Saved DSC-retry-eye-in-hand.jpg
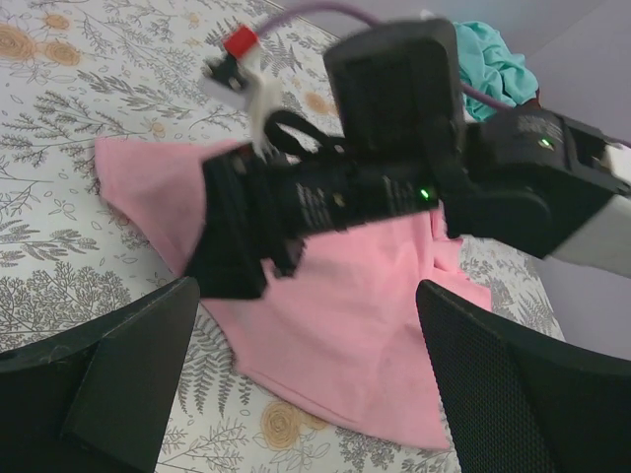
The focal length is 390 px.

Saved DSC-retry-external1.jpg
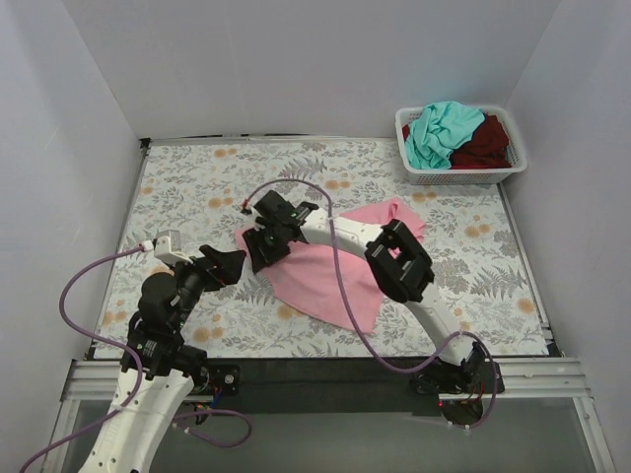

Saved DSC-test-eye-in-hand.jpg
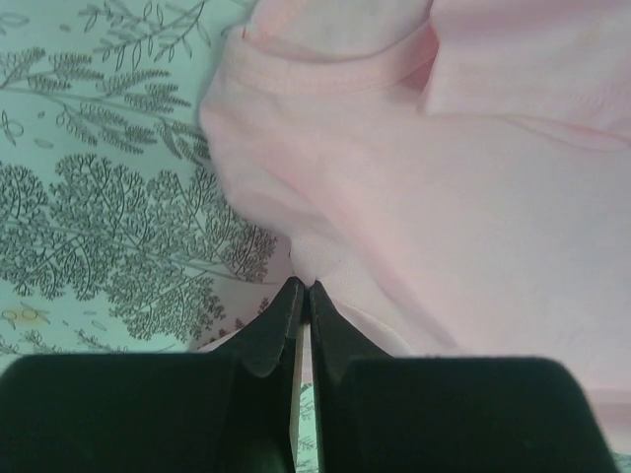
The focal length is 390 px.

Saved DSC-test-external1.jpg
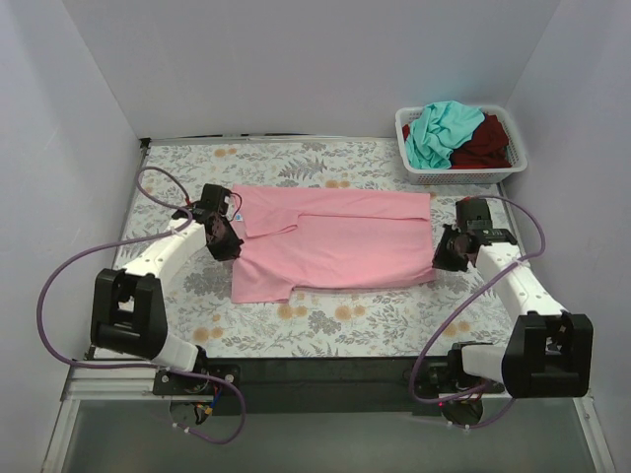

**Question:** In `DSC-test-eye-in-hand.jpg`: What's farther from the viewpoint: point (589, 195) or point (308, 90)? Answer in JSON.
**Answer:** {"result": "point (589, 195)"}

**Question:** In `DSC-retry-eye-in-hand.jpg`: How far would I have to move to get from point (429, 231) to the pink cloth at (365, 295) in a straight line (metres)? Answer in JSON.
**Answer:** {"result_m": 0.168}

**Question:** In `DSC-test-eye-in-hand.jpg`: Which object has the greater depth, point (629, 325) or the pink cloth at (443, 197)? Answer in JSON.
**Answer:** {"result": "point (629, 325)"}

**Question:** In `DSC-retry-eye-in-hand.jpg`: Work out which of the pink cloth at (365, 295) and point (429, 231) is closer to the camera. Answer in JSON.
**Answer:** {"result": "pink cloth at (365, 295)"}

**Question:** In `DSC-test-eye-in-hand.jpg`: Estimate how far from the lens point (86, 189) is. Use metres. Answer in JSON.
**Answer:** {"result_m": 0.170}

